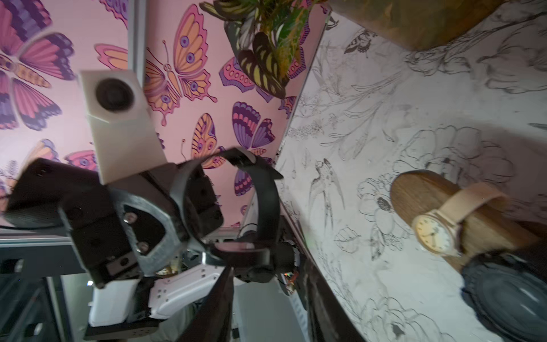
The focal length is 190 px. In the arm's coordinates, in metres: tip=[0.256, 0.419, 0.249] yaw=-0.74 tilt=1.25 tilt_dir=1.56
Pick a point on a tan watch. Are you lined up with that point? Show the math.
Tan watch: at (436, 226)
Where the gripper would land, going straight down: (440, 262)
Offset right in the image ≈ 0.008 m, after correcting for the viewing angle (in raw pixels, the point is left of the landing spot)
Offset up in the image ≈ 0.027 m
Image right, in the arm's axes = (cos(yaw), sin(yaw)) = (cos(-0.74), sin(-0.74)) = (0.738, -0.674)
Image up, in the arm's axes = (-sin(yaw), cos(yaw)) = (0.674, 0.738)
Move = offset right × image right + offset up × image up = 0.008 × (0.738, -0.674) + 0.027 × (0.674, 0.738) = (0.024, 0.015) m
Goal = tip + move = (0.256, 0.419) + (0.024, 0.015) = (0.280, 0.434) m
Distance to move = √(0.024² + 0.015²) = 0.028 m
Lined up (within 0.02 m)? 0.028 ≥ 0.02, so no
